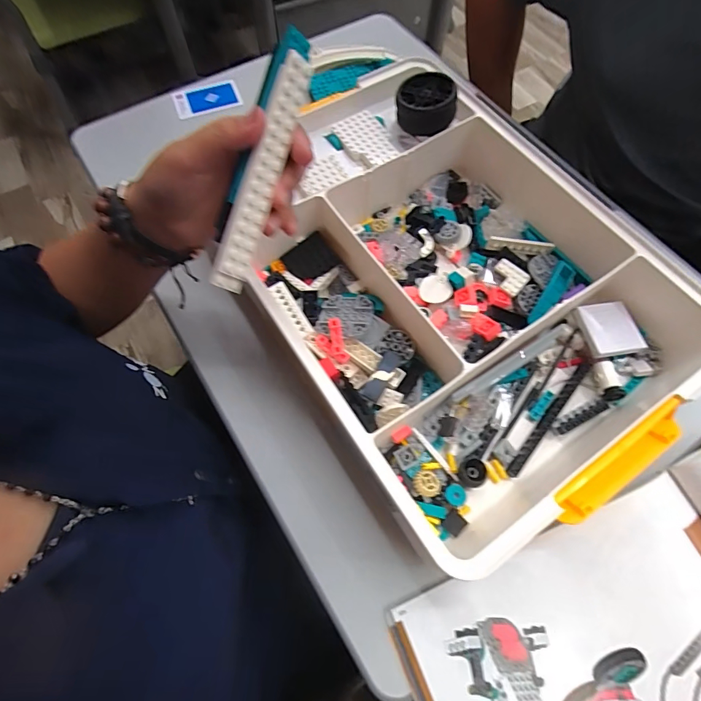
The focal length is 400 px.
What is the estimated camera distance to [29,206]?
1.361m

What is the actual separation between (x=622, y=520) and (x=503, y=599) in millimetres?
112

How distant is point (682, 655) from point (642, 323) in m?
0.257

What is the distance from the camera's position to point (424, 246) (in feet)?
1.349

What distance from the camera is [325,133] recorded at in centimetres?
42.1

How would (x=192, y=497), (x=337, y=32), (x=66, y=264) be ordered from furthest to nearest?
(x=337, y=32), (x=66, y=264), (x=192, y=497)

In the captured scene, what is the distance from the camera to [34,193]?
1.348 m

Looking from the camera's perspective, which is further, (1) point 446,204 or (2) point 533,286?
(1) point 446,204

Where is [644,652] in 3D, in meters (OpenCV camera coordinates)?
(0.210, 0.216, 0.287)

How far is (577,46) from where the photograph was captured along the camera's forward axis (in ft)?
1.836

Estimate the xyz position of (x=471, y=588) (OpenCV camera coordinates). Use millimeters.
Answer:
(92, 180, 305)

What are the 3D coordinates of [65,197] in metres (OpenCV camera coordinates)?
(-0.941, -0.504, 1.326)

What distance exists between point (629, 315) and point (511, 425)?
0.154m

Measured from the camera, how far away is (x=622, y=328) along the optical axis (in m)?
0.358

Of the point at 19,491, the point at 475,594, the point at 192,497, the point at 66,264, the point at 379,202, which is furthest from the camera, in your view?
the point at 379,202

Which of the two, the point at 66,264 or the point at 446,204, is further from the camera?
the point at 446,204

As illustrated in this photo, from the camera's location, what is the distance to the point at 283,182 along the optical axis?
0.767ft

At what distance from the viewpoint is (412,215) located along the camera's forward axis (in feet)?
1.400

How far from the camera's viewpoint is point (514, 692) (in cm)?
28.1

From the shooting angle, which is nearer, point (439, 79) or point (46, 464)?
point (46, 464)

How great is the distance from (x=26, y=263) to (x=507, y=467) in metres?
0.428

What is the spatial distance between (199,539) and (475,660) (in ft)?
0.700

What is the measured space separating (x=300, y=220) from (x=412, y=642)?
1.177 ft
